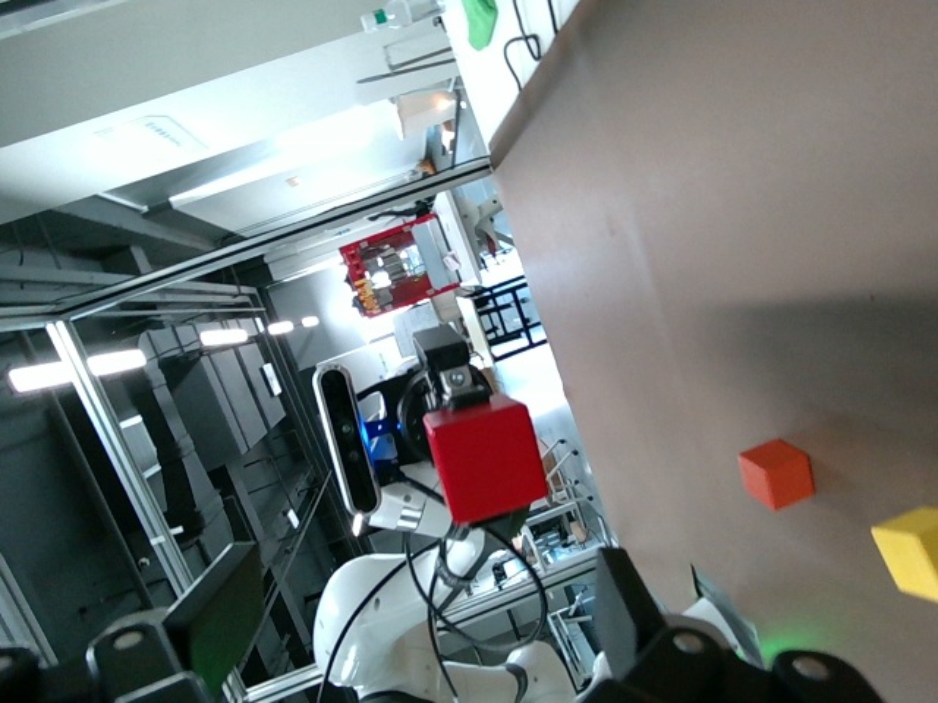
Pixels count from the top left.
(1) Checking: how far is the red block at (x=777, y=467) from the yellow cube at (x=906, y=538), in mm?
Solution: 161 mm
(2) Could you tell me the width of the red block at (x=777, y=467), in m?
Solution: 0.069 m
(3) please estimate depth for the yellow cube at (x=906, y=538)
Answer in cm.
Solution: 40.6 cm
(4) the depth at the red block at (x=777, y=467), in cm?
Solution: 56.6 cm
